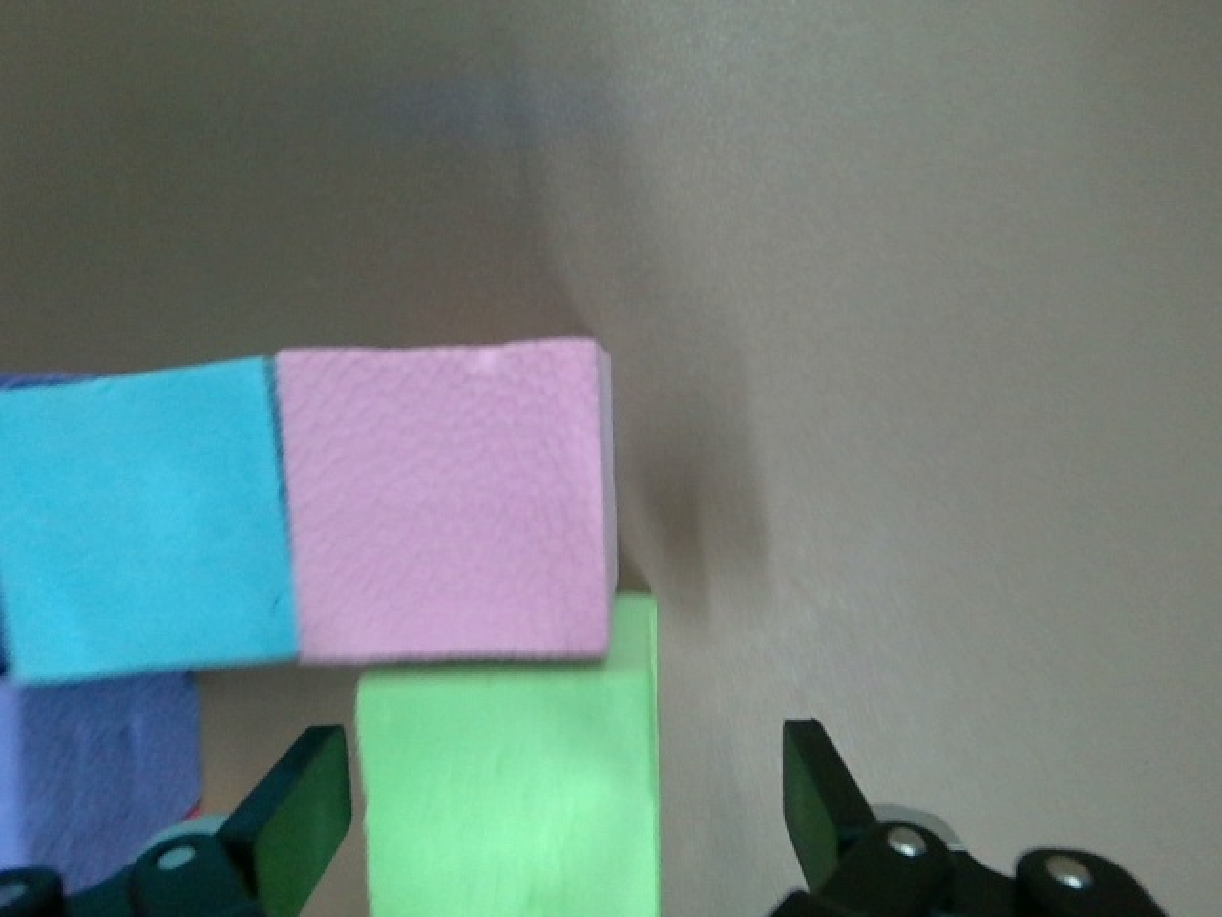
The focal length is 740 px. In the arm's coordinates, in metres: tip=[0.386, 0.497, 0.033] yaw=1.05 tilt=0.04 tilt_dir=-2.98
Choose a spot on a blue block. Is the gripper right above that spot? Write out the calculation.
Blue block: pixel (142, 495)
Going straight down, the gripper lands at: (567, 730)
Error right in the picture ~ -0.081 m
Error up in the picture ~ 0.056 m
Picture right, in the arm's axes = (cos(yaw), sin(yaw)) = (cos(1.05), sin(1.05)) = (0.498, 0.867)
Picture up, in the arm's axes = (-sin(yaw), cos(yaw)) = (-0.867, 0.498)
Move = error right * picture right + error up * picture up = -0.081 * (0.498, 0.867) + 0.056 * (-0.867, 0.498) = (-0.089, -0.042) m
New position = tip + move = (0.386, 0.497) + (-0.089, -0.042) = (0.297, 0.455) m
Distance to move = sqrt((-0.089)**2 + (-0.042)**2) = 0.098 m
Lined up (within 0.02 m)? 0.098 >= 0.02, so no
